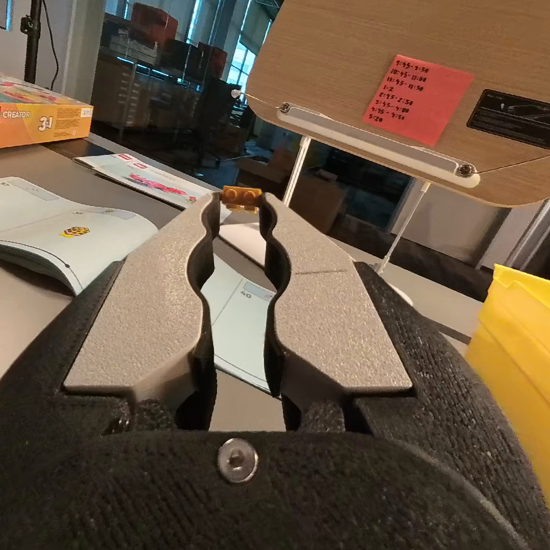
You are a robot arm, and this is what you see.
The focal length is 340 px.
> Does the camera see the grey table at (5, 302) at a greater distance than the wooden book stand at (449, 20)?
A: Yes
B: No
B
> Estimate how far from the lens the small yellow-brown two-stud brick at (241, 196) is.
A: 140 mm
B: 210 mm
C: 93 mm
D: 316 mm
A
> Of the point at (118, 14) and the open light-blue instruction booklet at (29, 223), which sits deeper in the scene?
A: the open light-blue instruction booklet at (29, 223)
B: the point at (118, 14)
B
